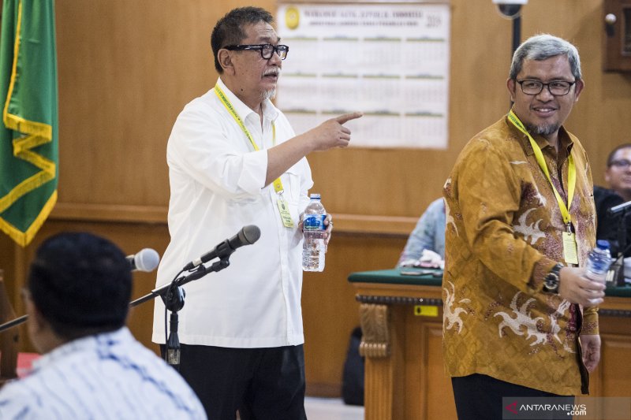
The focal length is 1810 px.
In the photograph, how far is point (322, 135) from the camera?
5293 millimetres

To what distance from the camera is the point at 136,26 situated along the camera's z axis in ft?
38.6

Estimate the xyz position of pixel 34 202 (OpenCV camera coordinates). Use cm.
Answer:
(-163, -4, 1052)

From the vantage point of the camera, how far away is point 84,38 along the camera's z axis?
11906 millimetres

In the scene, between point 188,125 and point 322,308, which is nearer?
point 188,125

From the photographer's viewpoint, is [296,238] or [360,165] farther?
[360,165]

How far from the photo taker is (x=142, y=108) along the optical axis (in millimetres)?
11797

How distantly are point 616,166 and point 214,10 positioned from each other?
2.93m

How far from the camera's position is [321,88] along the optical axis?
11367 millimetres

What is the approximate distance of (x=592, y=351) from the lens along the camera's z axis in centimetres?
501

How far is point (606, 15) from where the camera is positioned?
1038 cm

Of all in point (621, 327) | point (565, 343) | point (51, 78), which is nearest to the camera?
point (565, 343)

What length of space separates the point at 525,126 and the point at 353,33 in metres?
6.50

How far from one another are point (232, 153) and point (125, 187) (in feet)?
22.1

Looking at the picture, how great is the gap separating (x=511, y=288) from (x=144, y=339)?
7471 mm

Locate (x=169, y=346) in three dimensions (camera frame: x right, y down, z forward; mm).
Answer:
(-353, 329, 4375)

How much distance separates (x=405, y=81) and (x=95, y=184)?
7.43 ft

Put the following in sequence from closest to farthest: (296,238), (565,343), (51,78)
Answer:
1. (565,343)
2. (296,238)
3. (51,78)

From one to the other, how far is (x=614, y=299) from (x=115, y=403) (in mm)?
5105

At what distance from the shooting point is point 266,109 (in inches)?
227

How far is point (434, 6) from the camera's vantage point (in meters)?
11.0

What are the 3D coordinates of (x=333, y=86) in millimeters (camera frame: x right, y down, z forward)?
(111, -775, 11352)

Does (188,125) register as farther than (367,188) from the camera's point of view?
No
